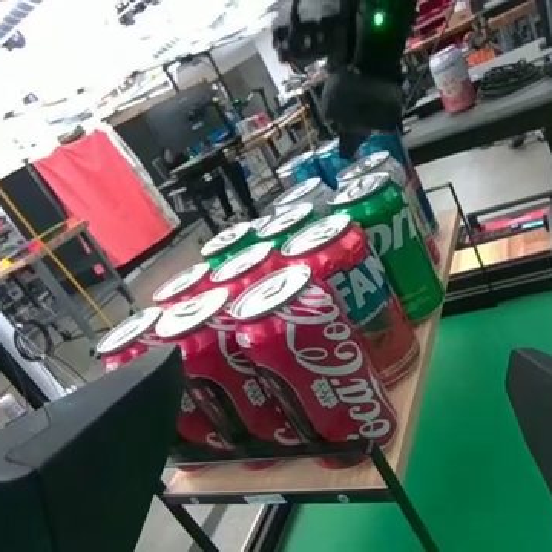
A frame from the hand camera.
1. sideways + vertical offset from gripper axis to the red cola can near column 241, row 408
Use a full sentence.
The alignment correction needed for the red cola can near column 241, row 408 in the gripper's frame is 2.0 inches left and 5.3 inches down.
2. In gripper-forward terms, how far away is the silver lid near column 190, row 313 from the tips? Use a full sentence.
Along the tool axis, the silver lid near column 190, row 313 sits beyond the tool tip by 7.8 inches.
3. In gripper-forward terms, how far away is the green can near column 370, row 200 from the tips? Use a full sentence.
Along the tool axis, the green can near column 370, row 200 sits beyond the tool tip by 10.9 inches.
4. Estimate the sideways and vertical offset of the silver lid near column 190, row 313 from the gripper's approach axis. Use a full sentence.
The in-plane displacement from the gripper axis to the silver lid near column 190, row 313 amounts to 3.3 inches left and 2.9 inches down.
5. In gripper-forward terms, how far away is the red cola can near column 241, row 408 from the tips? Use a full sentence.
Along the tool axis, the red cola can near column 241, row 408 sits beyond the tool tip by 7.0 inches.
